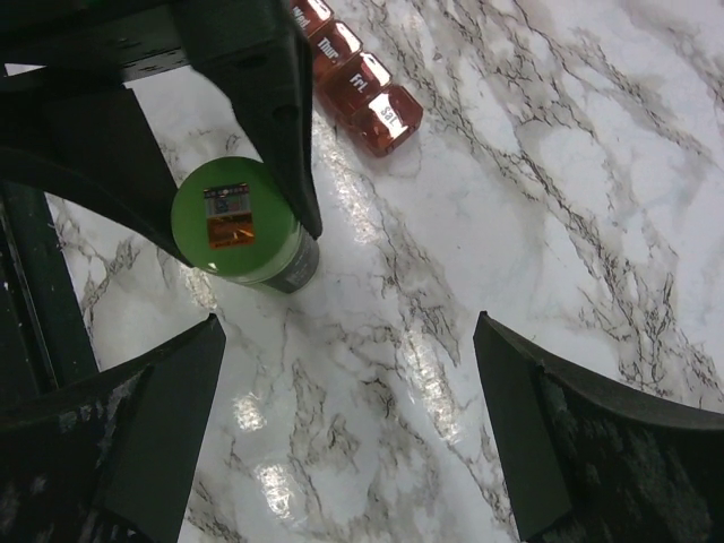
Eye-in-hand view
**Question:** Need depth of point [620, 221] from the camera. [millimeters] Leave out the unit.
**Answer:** 294

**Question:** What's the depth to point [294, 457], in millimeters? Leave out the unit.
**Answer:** 267

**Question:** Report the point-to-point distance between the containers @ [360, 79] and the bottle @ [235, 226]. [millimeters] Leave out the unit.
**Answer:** 150

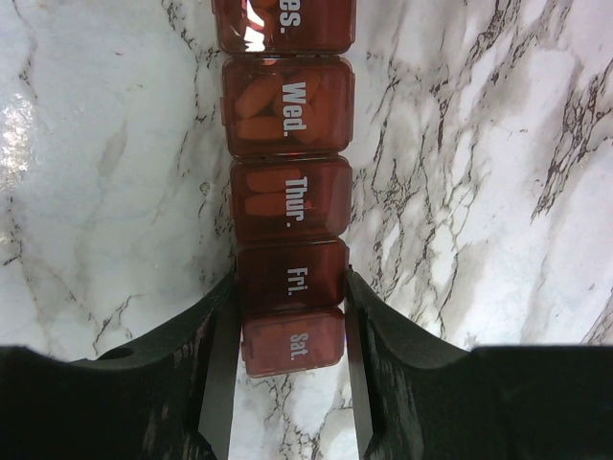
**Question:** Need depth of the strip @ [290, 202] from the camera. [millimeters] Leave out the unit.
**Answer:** 122

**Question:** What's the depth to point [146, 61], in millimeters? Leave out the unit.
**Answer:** 116

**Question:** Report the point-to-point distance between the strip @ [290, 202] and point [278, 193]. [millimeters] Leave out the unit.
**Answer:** 5

